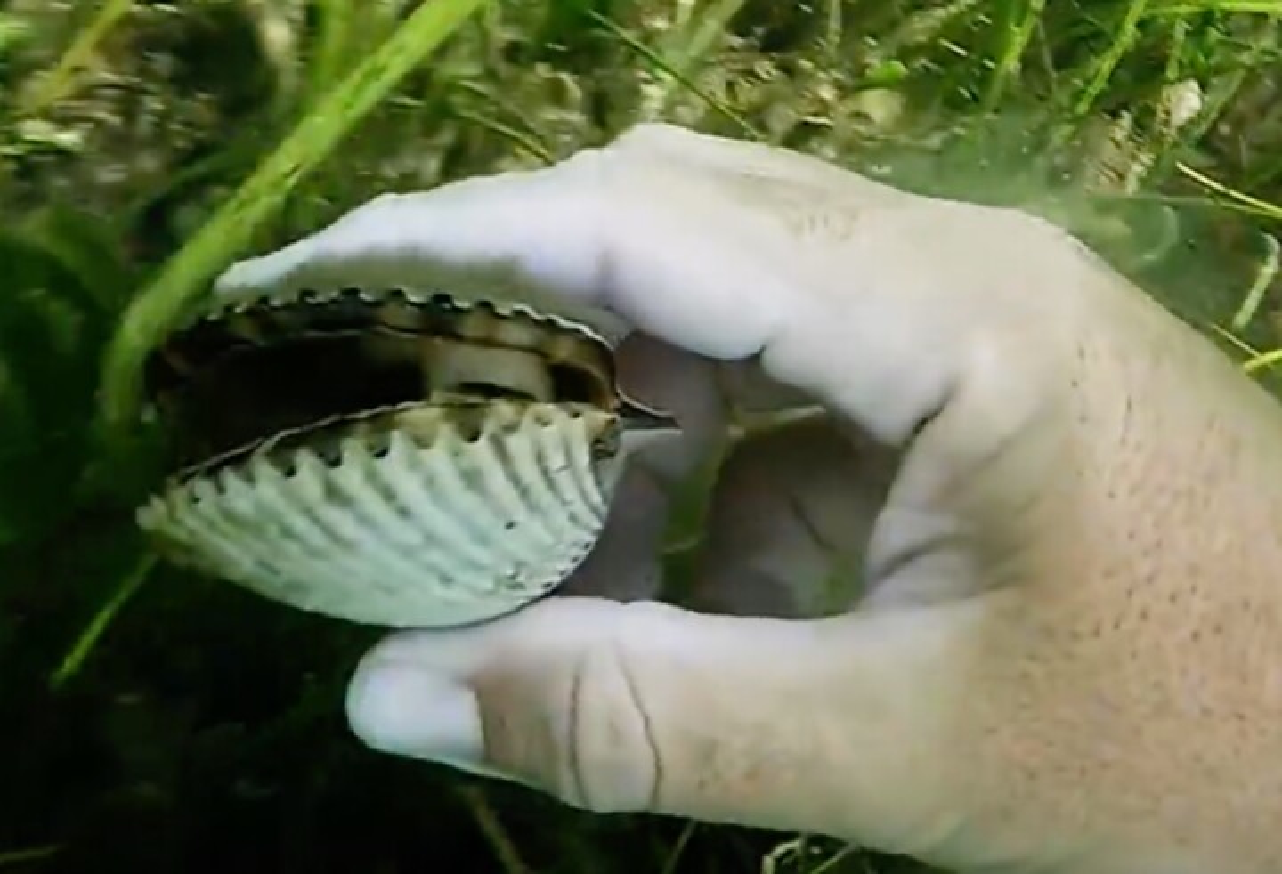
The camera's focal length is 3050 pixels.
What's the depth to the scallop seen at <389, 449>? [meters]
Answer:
It's roughly 0.34 meters from the lens.
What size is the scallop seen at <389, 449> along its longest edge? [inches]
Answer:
2 inches, roughly.
